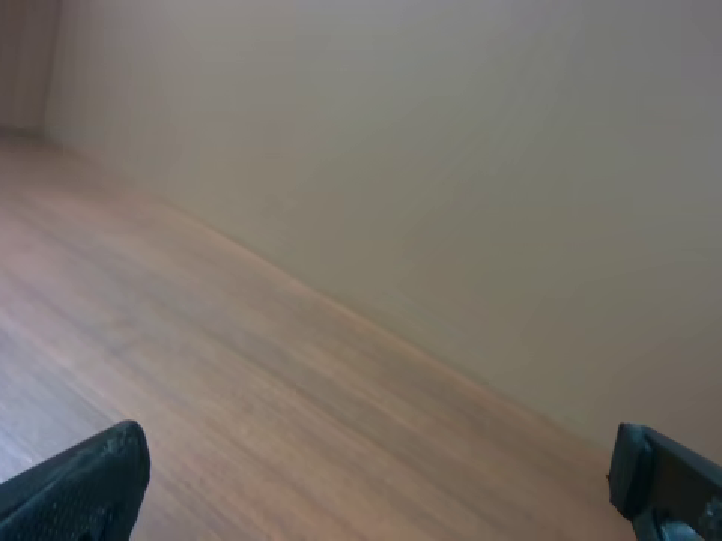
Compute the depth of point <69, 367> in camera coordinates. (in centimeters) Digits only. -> 41.8
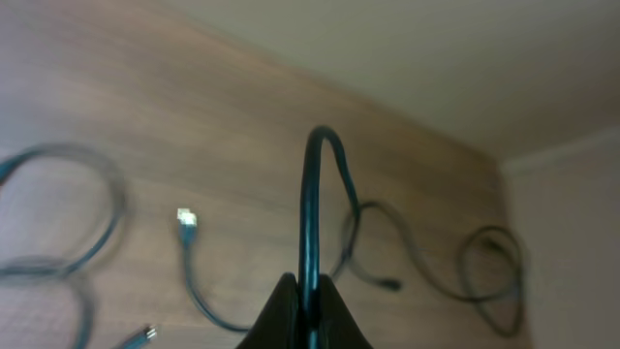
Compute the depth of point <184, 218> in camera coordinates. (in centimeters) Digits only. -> 35.5
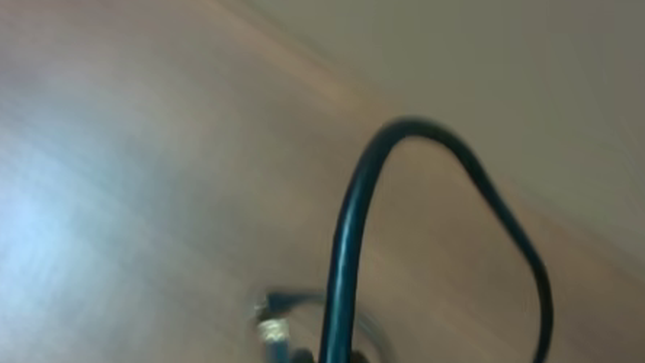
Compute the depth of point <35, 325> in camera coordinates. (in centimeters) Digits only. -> 32.4
